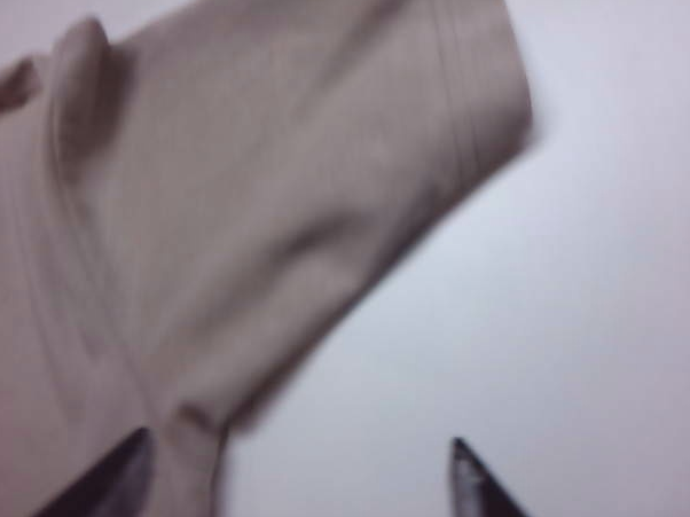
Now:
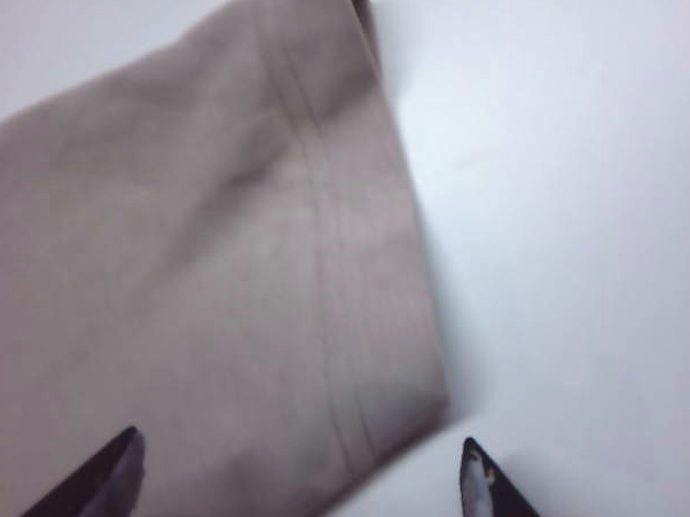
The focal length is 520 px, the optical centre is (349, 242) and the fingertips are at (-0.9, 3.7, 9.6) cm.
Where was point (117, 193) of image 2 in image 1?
[283, 38]
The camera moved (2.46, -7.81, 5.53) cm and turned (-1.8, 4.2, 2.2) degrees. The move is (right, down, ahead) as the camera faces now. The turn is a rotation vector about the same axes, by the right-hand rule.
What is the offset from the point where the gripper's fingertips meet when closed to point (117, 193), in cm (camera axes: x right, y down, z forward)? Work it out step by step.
In image 1: (283, 38)
Lens distortion: small
With the camera's turn undone = (283, 38) rotated by (1.8, -4.2, -2.2) degrees = (234, 20)
Disparity in y = 20 - 193 = -173 px
Pixels from centre = 20 - 242 = -222 px
Depth = (focal length * move down - pixels from centre * move ahead) / disparity = (520 * (-7.81) - (-222) * 5.53) / (-173) = (-4061.2 - (-1227.66)) / (-173) = -2833.54 / (-173) = 16.4 cm
Right of the camera = (x - centre x) * depth / focal length = (117 - 349) * 16.4 / 520 = -7.3 cm
Down from the camera = (y - centre y) * depth / focal length = (193 - 242) * 16.4 / 520 = -1.5 cm
From the fingertips = (right, down, depth) - fingertips = (-7.3, -1.5, 16.4) - (-0.9, 3.7, 9.6) = (-6.4, -5.2, 6.8) cm
Between the fingers? no
